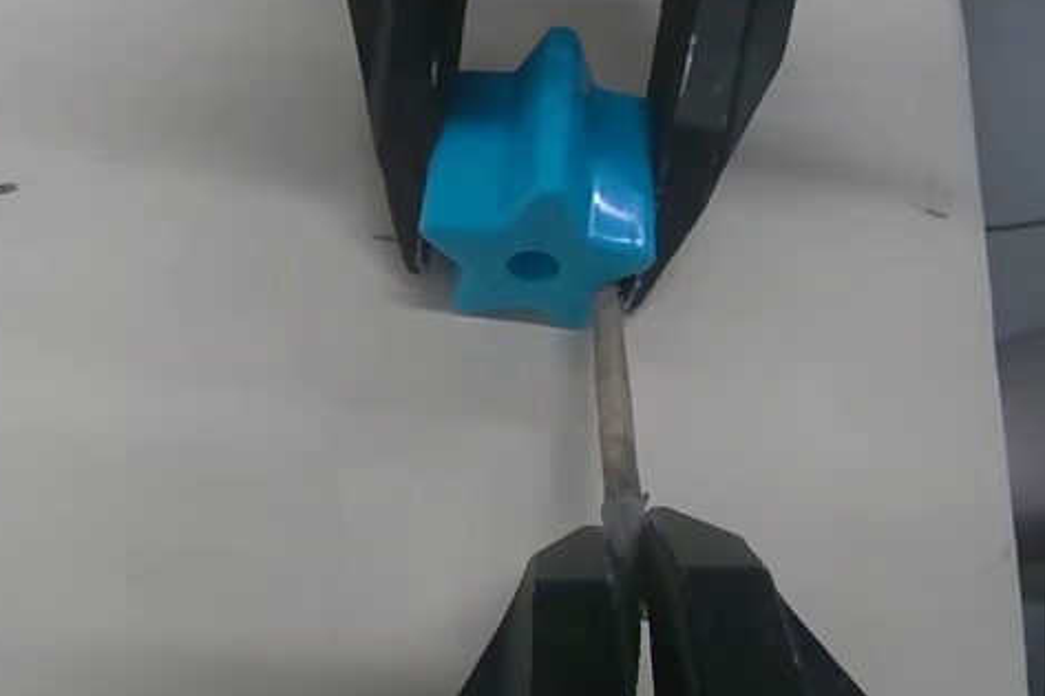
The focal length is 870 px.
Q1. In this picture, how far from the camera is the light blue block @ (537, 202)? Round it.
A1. 11 cm

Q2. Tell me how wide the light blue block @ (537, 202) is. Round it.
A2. 3 cm

